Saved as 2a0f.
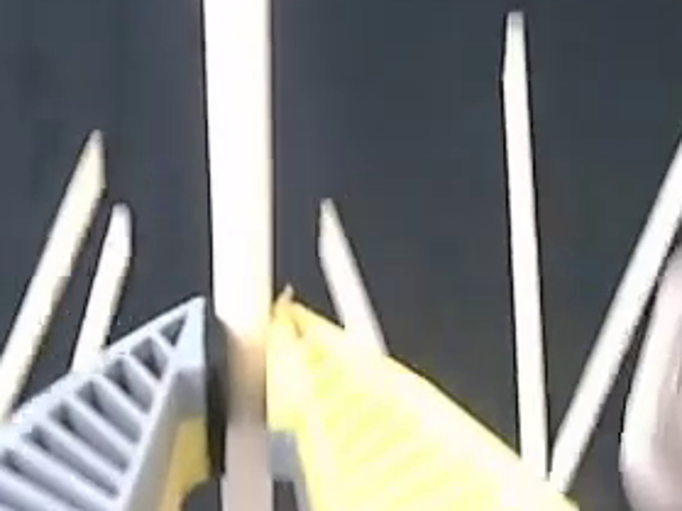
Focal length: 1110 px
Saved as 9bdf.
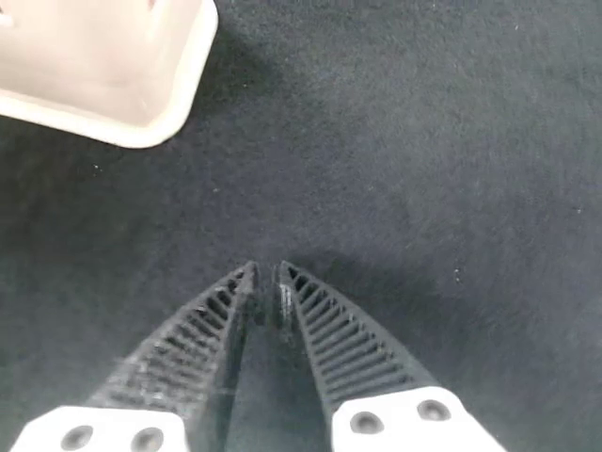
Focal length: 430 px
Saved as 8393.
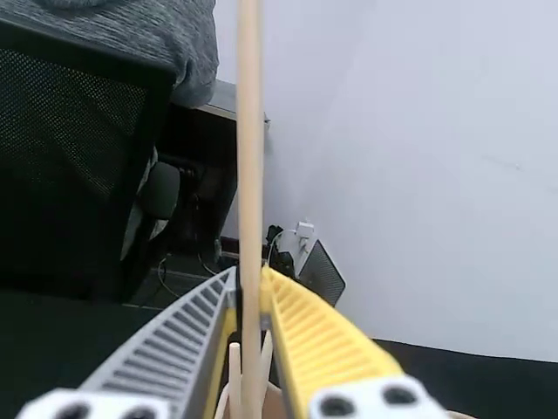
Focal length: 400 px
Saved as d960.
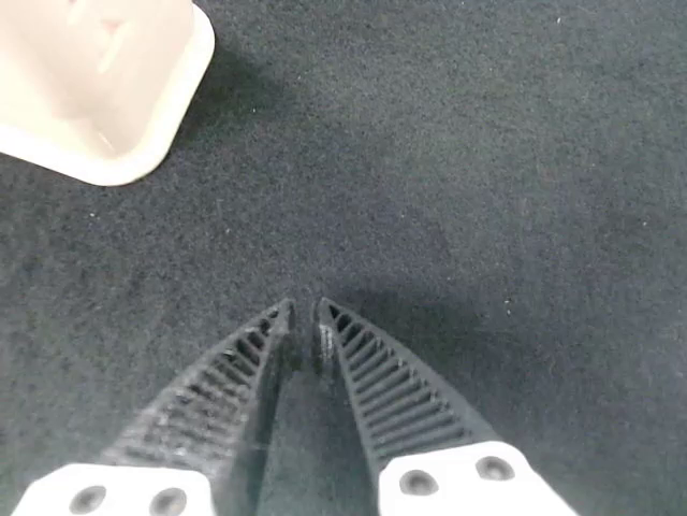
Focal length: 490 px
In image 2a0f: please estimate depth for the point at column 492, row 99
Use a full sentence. Seen from the camera, the point at column 492, row 99 lies at a depth of 33.9cm.
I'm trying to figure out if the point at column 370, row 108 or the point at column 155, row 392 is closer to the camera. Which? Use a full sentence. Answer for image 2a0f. Of the two, the point at column 370, row 108 and the point at column 155, row 392, the one nearest the camera is the point at column 155, row 392.
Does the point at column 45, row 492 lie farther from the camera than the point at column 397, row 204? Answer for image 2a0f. No
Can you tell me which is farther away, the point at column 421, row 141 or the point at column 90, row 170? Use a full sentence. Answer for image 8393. Of the point at column 421, row 141 and the point at column 90, row 170, the more remote from the camera is the point at column 421, row 141.
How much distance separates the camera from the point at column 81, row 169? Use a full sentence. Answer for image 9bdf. The point at column 81, row 169 has a depth from the camera of 13.8cm.
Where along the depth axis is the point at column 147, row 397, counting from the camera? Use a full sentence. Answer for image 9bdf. The point at column 147, row 397 has a depth from the camera of 7.9cm.
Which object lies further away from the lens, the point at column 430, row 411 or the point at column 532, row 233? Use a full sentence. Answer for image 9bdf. Of the point at column 430, row 411 and the point at column 532, row 233, the more remote from the camera is the point at column 532, row 233.
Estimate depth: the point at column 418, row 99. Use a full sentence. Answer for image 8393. From the lens, the point at column 418, row 99 is about 120.6cm away.
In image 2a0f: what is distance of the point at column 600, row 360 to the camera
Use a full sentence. The distance between the lens and the point at column 600, row 360 is 31.4cm.
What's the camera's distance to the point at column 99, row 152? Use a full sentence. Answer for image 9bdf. The picture puts the point at column 99, row 152 at a depth of 14.0cm.
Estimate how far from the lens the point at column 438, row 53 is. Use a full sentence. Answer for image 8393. The point at column 438, row 53 lies at roughly 115.4cm from the camera.
